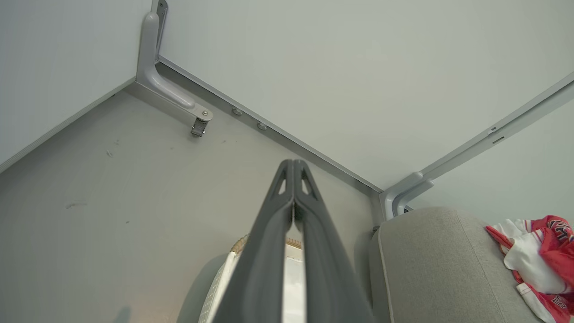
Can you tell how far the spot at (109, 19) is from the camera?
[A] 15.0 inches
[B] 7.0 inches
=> A
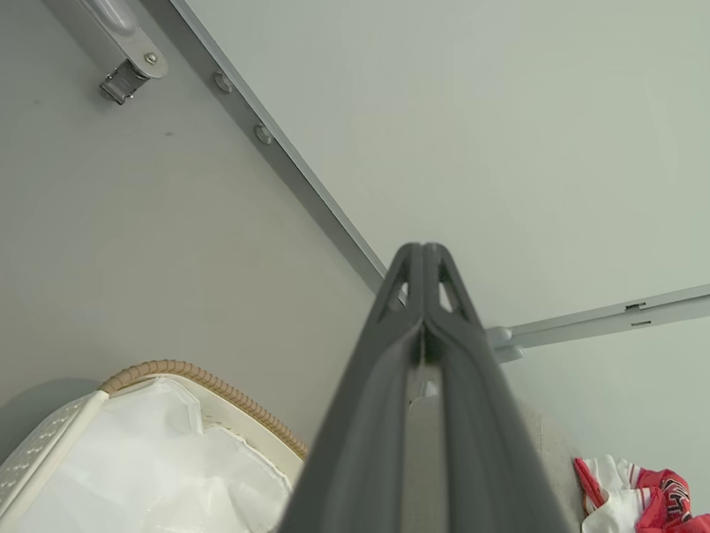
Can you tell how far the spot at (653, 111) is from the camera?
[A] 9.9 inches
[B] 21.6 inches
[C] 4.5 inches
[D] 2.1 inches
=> B
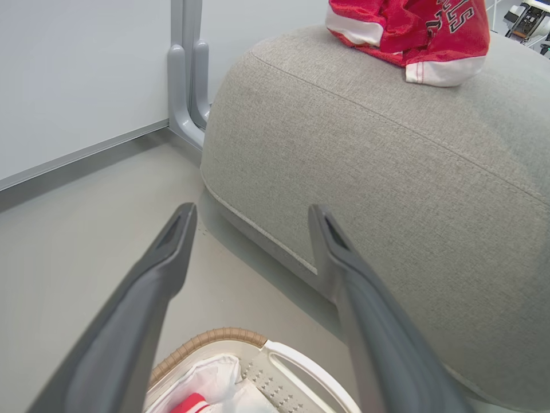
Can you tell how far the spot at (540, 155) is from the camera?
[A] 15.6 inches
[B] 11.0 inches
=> B
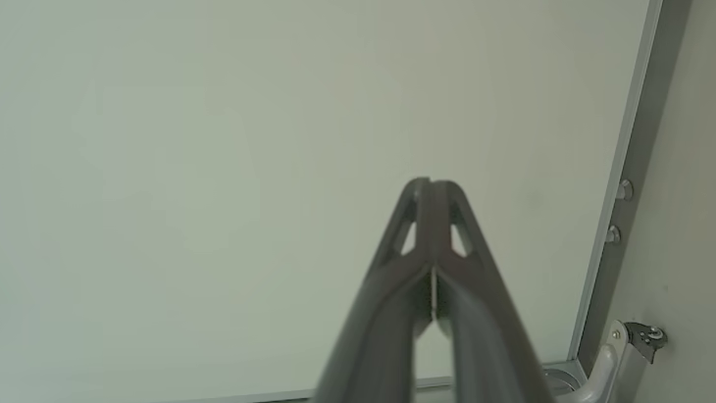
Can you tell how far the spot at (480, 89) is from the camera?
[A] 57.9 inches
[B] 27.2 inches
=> B
